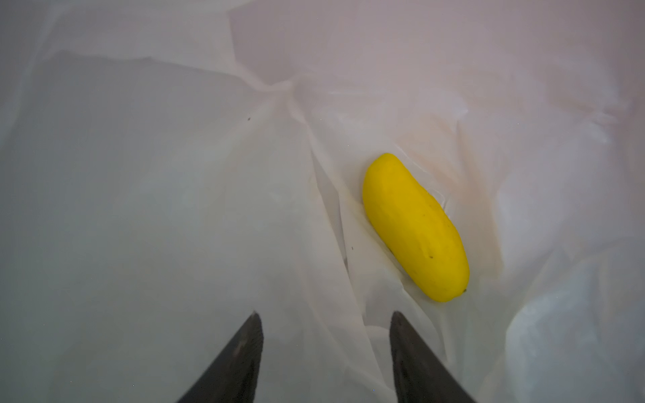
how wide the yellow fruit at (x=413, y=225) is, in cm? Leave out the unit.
5.6
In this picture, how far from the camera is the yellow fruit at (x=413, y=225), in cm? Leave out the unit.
18.8
